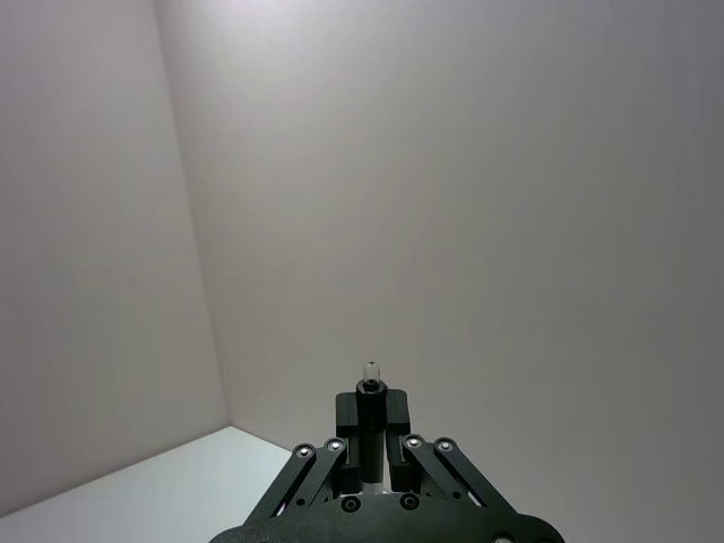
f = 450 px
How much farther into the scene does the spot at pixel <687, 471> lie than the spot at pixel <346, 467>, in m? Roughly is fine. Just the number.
0.22

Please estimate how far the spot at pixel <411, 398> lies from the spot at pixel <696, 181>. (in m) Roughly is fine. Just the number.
0.38

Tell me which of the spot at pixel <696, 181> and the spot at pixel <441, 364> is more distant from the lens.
spot at pixel <441, 364>

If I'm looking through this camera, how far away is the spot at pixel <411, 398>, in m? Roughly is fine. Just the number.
0.57

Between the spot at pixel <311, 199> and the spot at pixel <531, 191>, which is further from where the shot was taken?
spot at pixel <311, 199>

